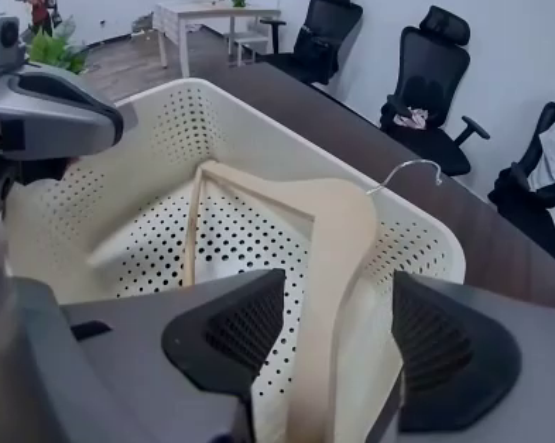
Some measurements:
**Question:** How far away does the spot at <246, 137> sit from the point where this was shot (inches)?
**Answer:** 9.4 in

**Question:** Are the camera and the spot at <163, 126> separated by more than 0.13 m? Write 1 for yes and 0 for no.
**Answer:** 1

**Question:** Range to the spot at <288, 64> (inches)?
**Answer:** 55.0 in

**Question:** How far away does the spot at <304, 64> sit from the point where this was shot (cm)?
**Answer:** 140.8 cm

